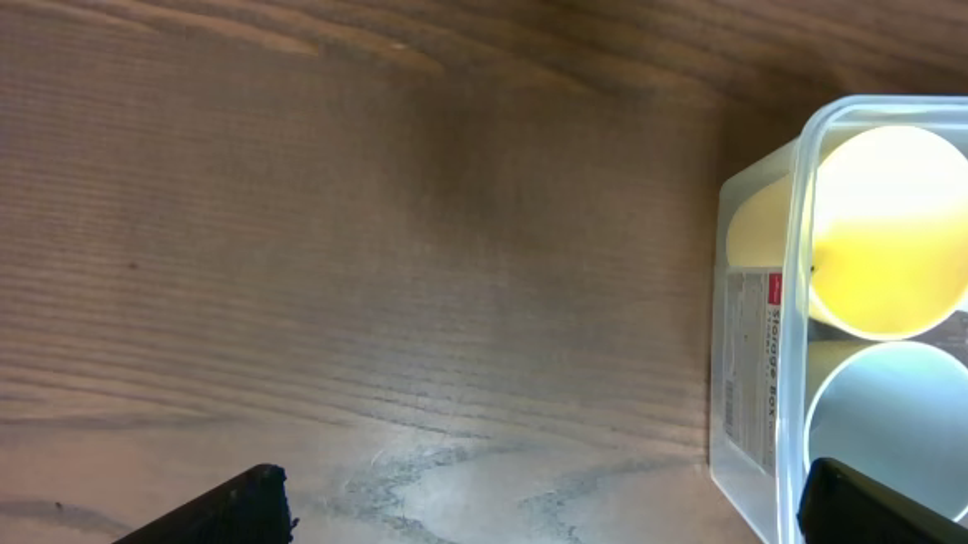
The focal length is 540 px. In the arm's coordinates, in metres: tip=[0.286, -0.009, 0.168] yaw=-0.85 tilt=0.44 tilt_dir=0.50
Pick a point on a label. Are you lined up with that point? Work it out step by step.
Label: pixel (753, 284)
Going straight down, the gripper lands at: (496, 358)
Gap right in the picture: about 0.105 m
Gap up in the picture: about 0.038 m
Picture right, in the arm's axes = (cos(yaw), sin(yaw)) = (cos(-0.85), sin(-0.85)) = (0.660, -0.751)
Picture up, in the arm's axes = (-sin(yaw), cos(yaw)) = (0.751, 0.660)
Move = gap right * picture right + gap up * picture up = 0.105 * (0.660, -0.751) + 0.038 * (0.751, 0.660) = (0.098, -0.054) m
Goal = tip + move = (0.286, -0.009) + (0.098, -0.054) = (0.384, -0.063) m
Length of the move = sqrt(0.098^2 + (-0.054)^2) = 0.112 m
Lined up (within 0.02 m)? 0.112 >= 0.02, so no
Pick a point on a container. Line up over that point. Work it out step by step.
Container: pixel (764, 329)
Going straight down, the gripper lands at: (496, 358)
Gap right in the picture: about 0.101 m
Gap up in the picture: about 0.020 m
Picture right, in the arm's axes = (cos(yaw), sin(yaw)) = (cos(-0.85), sin(-0.85)) = (0.660, -0.751)
Picture up, in the arm's axes = (-sin(yaw), cos(yaw)) = (0.751, 0.660)
Move = gap right * picture right + gap up * picture up = 0.101 * (0.660, -0.751) + 0.020 * (0.751, 0.660) = (0.082, -0.063) m
Goal = tip + move = (0.286, -0.009) + (0.082, -0.063) = (0.368, -0.072) m
Length of the move = sqrt(0.082^2 + (-0.063)^2) = 0.103 m
Already lined up (within 0.02 m)? 0.103 >= 0.02, so no
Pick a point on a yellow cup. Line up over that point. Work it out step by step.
Yellow cup: pixel (900, 198)
Going straight down, the gripper lands at: (496, 358)
Gap right in the picture: about 0.163 m
Gap up in the picture: about 0.074 m
Picture right, in the arm's axes = (cos(yaw), sin(yaw)) = (cos(-0.85), sin(-0.85)) = (0.660, -0.751)
Picture up, in the arm's axes = (-sin(yaw), cos(yaw)) = (0.751, 0.660)
Move = gap right * picture right + gap up * picture up = 0.163 * (0.660, -0.751) + 0.074 * (0.751, 0.660) = (0.163, -0.074) m
Goal = tip + move = (0.286, -0.009) + (0.163, -0.074) = (0.449, -0.083) m
Length of the move = sqrt(0.163^2 + (-0.074)^2) = 0.179 m
Already lined up (within 0.02 m)? 0.179 >= 0.02, so no
